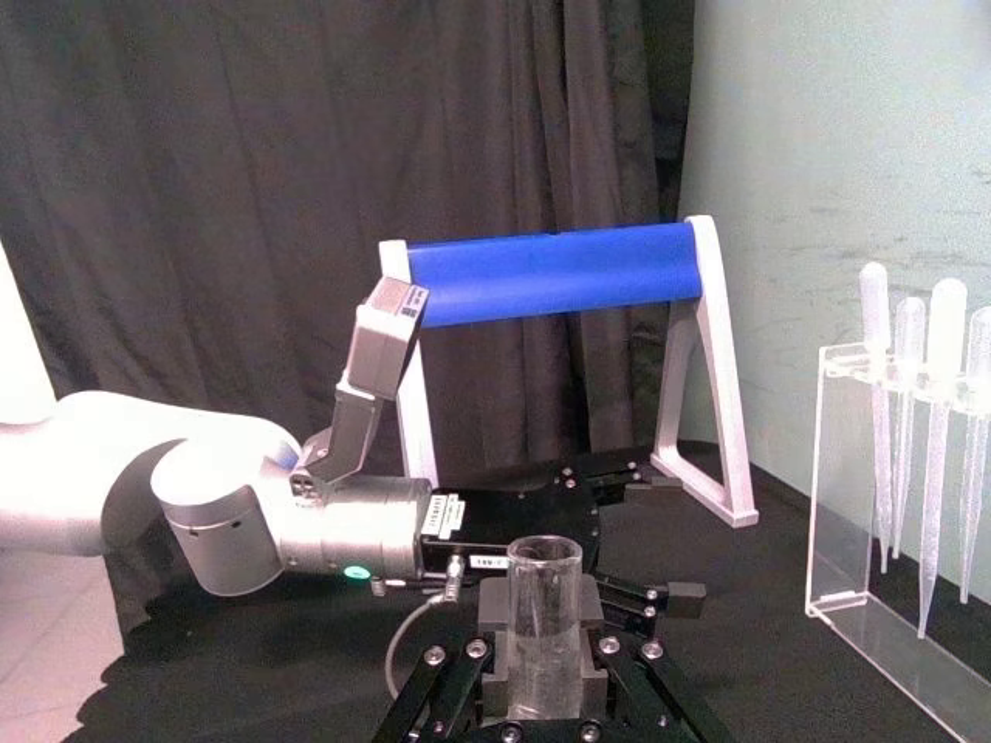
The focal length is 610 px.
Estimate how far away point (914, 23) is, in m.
0.711
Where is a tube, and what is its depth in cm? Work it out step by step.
Location: (542, 596)
Edges: (507, 628), (581, 628)
Apparent span = 581 − 507 = 74 px
True span ≈ 1.8 cm
Depth = focal length × true span / apparent span = 610 × 1.8 / 74 = 14.8 cm
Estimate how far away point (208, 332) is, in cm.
119.2
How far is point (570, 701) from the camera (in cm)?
14.1
